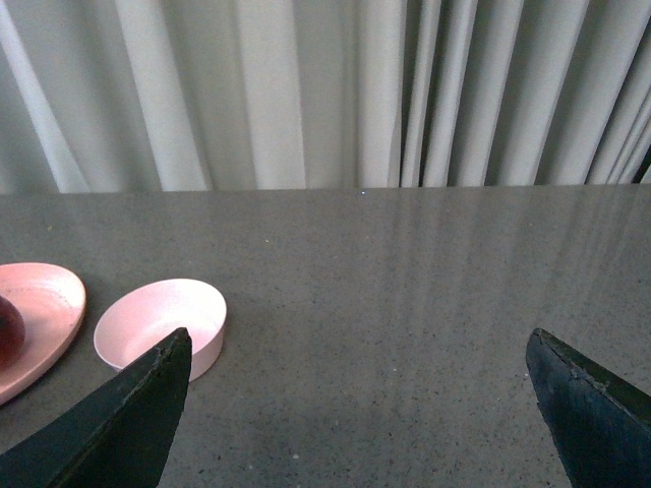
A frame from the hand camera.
Question: State the lateral offset of the bowl at (150,312) with respect to the gripper tips. Use centimetres.
Answer: 19.7 centimeters to the left

Question: State the lateral offset of the apple at (12,324) with respect to the gripper tips. Use centimetres.
Answer: 30.7 centimeters to the left

Question: Along the approach vector, what's the offset from the TCP to the apple at (12,324) in centimetres?
Answer: ~21.8 centimeters

